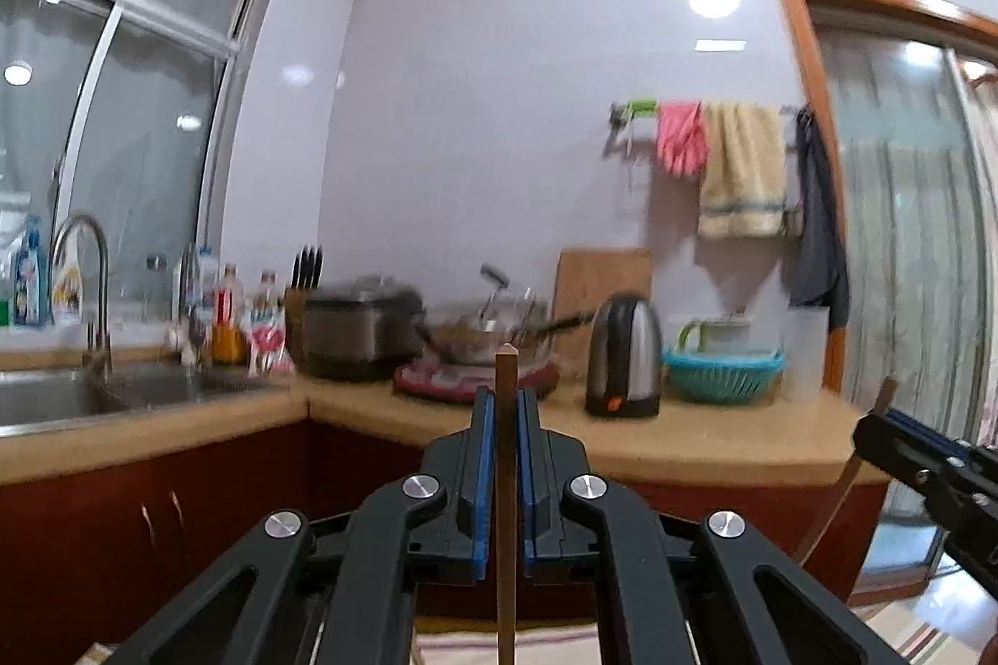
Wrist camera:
Prompt: If this shot were printed on clear film and looked at from the front, would the cooker appear on the left or right of the teal colander?
Response: left

Prompt: Filling the blank in 'the cooker is to the ___ of the kettle', which word makes it true, right or left?
Response: left

Prompt: From the viewpoint of someone looking back toward the camera, is the teal colander on their right or left?
Response: left

